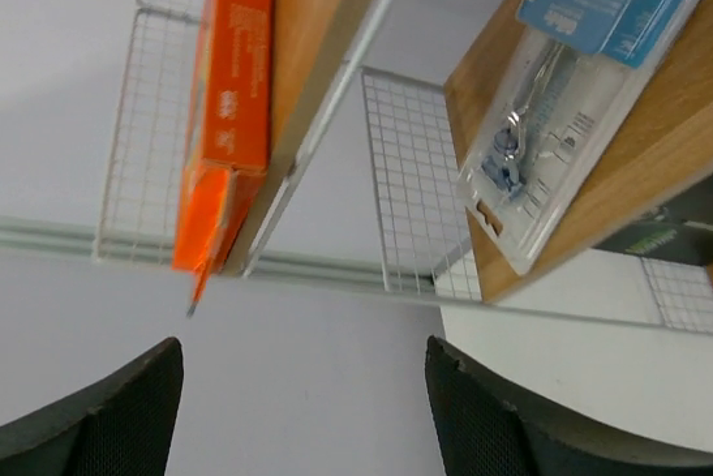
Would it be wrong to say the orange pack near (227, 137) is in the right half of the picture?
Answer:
yes
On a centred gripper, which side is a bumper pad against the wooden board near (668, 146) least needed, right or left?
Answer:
left
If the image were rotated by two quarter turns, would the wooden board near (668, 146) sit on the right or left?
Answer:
left
